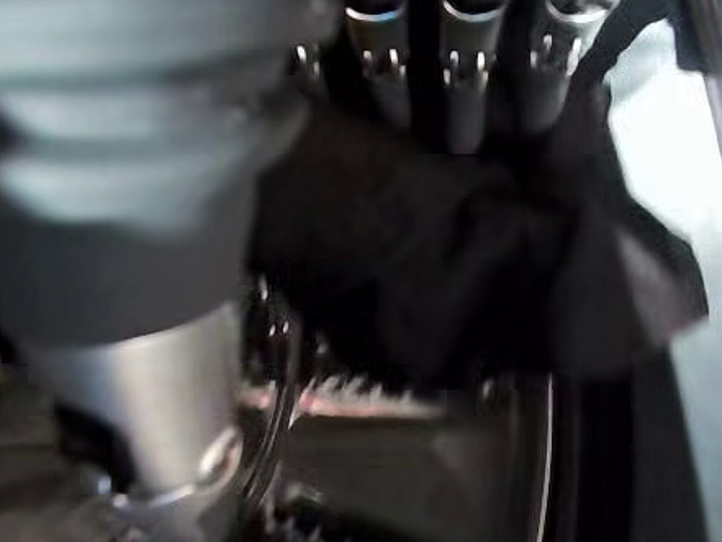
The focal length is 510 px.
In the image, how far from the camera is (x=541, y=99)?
13.2 centimetres

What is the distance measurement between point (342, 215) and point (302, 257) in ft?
0.061

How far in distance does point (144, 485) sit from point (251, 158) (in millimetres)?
50

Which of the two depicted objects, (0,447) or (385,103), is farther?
(0,447)

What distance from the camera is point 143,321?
0.066 meters

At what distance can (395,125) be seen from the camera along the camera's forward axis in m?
0.148

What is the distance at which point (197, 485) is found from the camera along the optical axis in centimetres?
8.1

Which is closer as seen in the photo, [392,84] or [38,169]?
[38,169]

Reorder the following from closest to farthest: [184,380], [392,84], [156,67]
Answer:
[156,67]
[184,380]
[392,84]

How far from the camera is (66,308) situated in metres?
0.063

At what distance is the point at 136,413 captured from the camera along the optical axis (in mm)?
72

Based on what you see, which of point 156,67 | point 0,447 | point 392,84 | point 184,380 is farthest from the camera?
point 0,447

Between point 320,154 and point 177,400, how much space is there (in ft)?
0.302

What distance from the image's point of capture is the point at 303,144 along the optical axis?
0.487 feet

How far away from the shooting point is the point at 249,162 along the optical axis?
0.207 ft

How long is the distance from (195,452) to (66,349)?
0.079 feet

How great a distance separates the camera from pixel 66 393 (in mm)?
70

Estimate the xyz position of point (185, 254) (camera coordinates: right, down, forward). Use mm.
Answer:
(-21, -2, 64)

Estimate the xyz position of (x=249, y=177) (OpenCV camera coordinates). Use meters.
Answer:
(-0.014, -0.012, 0.065)

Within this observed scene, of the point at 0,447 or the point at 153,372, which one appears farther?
the point at 0,447

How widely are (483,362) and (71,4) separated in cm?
13.9

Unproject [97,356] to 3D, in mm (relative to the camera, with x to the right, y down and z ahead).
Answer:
(-32, 10, 66)

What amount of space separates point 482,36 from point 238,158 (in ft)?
0.247
